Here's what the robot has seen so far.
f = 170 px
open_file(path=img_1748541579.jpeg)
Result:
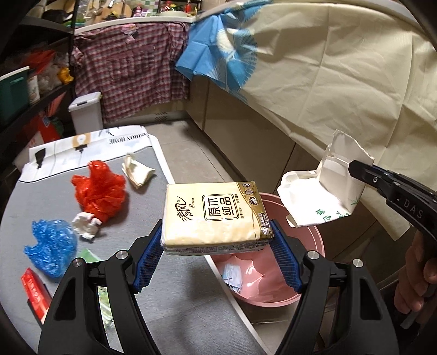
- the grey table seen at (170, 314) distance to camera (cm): 14.2
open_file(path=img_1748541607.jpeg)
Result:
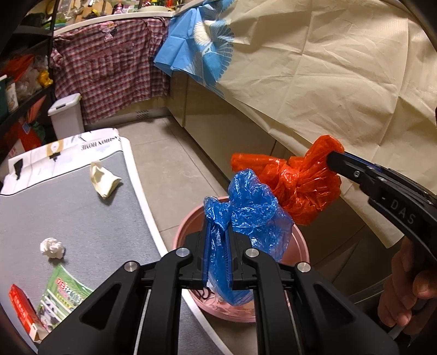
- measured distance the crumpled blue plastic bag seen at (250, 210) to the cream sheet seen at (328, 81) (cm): 25.3
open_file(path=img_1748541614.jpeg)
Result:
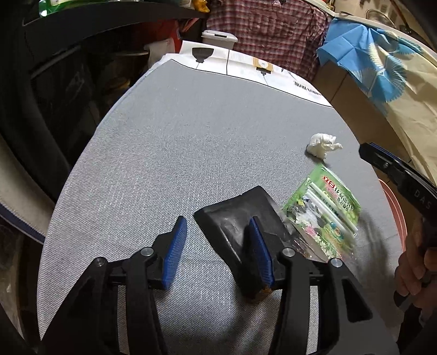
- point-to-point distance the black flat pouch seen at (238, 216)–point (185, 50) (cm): 42.7
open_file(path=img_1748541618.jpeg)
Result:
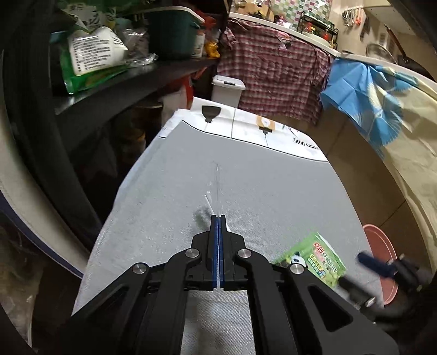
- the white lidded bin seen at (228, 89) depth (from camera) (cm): 85.2
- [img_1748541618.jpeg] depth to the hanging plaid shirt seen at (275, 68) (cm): 90.7
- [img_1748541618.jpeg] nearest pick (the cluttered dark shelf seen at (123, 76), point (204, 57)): cluttered dark shelf seen at (123, 76)
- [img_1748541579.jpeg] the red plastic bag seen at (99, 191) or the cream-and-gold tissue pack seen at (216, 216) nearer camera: cream-and-gold tissue pack
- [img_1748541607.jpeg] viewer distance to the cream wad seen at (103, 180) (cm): 24.1
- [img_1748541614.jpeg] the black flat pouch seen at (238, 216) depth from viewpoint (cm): 13.1
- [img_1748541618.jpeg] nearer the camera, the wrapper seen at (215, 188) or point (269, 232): point (269, 232)
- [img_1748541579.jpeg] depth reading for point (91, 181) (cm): 19.1
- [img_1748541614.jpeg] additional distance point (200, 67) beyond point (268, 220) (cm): 17.8
